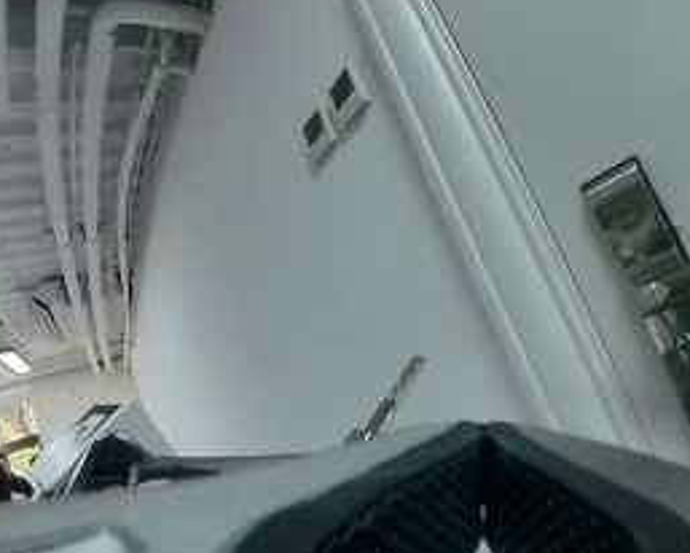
Tell which is farther away: pixel (583, 446) or pixel (532, 331).
A) pixel (583, 446)
B) pixel (532, 331)
B

How far is pixel (406, 210) from where the picture was taken?
A) 48.4cm
B) 172.5cm
C) 91.4cm
A

Distance of pixel (554, 522) from camera < 3.4cm?
A) Yes
B) No
B

Is pixel (677, 382) nearer the camera than pixel (173, 358), or is it the reverse?
A) pixel (677, 382)
B) pixel (173, 358)
A

distance from pixel (677, 382) to pixel (449, 97)?
A) 90.7cm
B) 34.9cm
C) 56.2cm
D) 21.6cm
B

Find the depth of pixel (449, 97).
A) 18.0cm
B) 37.8cm
B

